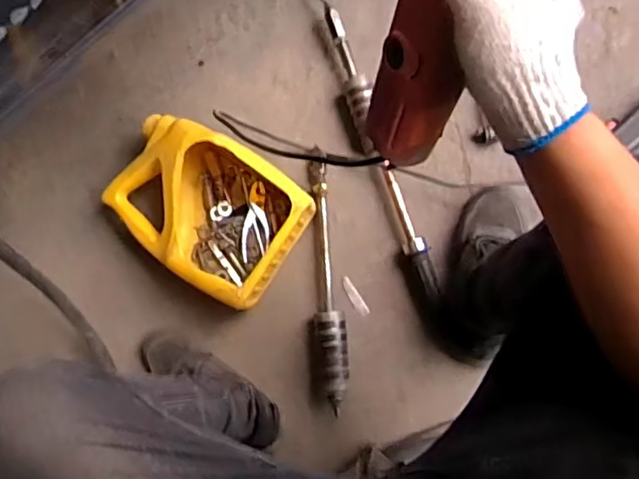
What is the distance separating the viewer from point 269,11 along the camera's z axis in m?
0.958

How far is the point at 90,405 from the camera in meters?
0.485

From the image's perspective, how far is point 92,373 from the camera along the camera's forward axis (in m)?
0.516

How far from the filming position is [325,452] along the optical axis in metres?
0.894

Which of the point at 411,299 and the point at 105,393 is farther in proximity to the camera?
the point at 411,299

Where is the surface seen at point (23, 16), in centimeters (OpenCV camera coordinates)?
(-24.8, -18.6, 47.5)

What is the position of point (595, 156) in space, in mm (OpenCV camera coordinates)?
(157, -47, 341)

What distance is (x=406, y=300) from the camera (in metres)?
0.895

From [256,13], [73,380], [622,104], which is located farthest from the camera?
[256,13]

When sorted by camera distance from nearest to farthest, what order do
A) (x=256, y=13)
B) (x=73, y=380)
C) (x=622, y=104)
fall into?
1. (x=73, y=380)
2. (x=622, y=104)
3. (x=256, y=13)

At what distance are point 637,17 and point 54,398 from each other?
0.954 m

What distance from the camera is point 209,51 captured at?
0.958m

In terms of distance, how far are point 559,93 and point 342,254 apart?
591mm

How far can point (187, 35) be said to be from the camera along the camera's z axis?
0.961 metres

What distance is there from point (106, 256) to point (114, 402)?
19.47 inches

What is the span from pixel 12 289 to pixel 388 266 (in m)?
0.644

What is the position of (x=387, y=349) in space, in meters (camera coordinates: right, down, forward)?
(0.103, 0.170, 0.893)

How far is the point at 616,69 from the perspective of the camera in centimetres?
85.7

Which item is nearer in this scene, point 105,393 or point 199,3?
point 105,393

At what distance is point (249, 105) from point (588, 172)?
688 millimetres

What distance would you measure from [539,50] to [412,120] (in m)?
0.097

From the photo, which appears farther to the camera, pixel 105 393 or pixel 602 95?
pixel 602 95

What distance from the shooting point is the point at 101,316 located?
93.4cm
